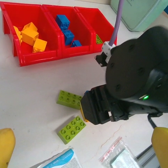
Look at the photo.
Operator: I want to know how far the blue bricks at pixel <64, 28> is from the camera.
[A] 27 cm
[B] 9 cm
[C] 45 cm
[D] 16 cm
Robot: C
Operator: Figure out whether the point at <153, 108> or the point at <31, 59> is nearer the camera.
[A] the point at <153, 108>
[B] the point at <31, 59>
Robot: A
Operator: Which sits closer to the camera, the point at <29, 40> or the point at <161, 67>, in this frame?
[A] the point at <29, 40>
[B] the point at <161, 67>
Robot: B
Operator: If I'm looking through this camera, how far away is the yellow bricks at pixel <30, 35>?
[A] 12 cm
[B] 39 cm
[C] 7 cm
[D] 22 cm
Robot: B
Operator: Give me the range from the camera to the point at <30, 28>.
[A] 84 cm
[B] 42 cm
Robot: B
